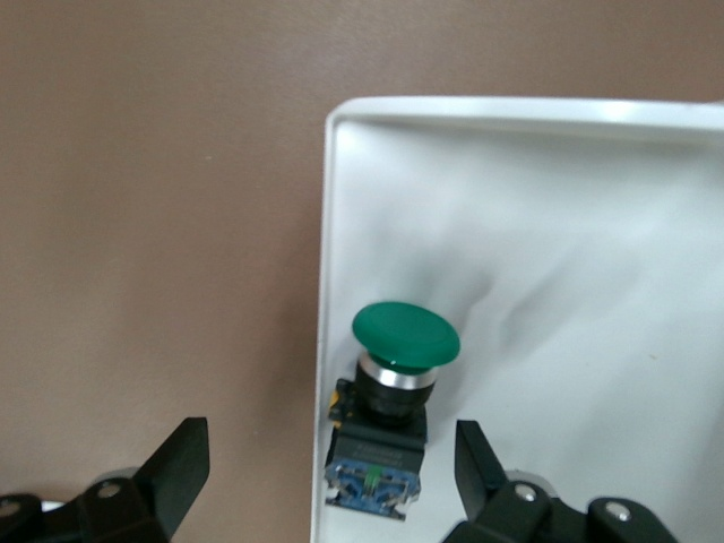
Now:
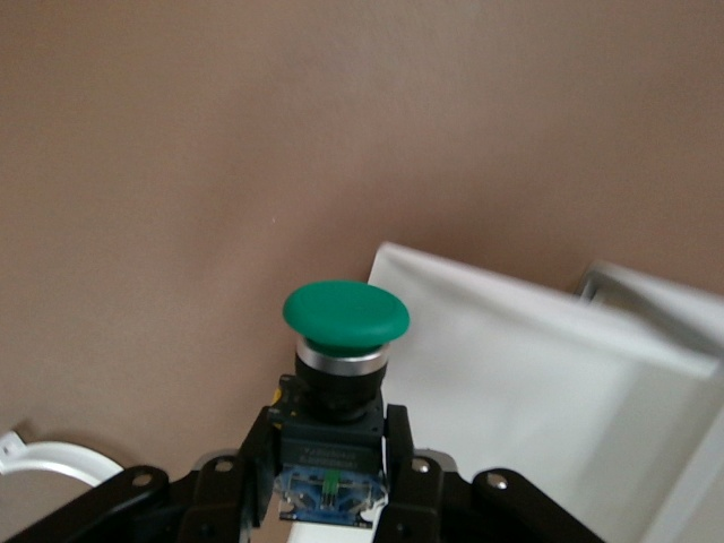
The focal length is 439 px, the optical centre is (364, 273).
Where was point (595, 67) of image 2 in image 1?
out of view
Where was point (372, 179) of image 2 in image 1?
[324, 67]
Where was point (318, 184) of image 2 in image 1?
[254, 94]
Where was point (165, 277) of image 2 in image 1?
[97, 268]
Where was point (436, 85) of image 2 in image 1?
out of view
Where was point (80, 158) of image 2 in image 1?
out of view
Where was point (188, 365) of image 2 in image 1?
[155, 376]
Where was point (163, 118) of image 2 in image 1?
[35, 51]
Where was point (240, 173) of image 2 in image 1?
[151, 104]
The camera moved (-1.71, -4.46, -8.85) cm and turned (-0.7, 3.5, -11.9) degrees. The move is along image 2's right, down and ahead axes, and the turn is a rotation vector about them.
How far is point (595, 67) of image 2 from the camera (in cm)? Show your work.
In image 1: out of view, so can't triangulate
Depth ≈ 27.6 cm
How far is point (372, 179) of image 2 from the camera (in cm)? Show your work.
In image 1: (324, 67)
Lens distortion: small
Without the rotation = (324, 67) rotated by (0.7, -3.5, 11.9) degrees = (341, 53)
Shift in y = 53 − 179 = -126 px
Pixels from centre = 53 − 273 = -220 px
Depth = (focal length × move down − pixels from centre × move ahead) ÷ shift = (439 × (-4.46) − (-220) × (-8.85)) ÷ (-126) = (-1957.94 − 1947) ÷ (-126) = -3904.94 ÷ (-126) = 31.0 cm
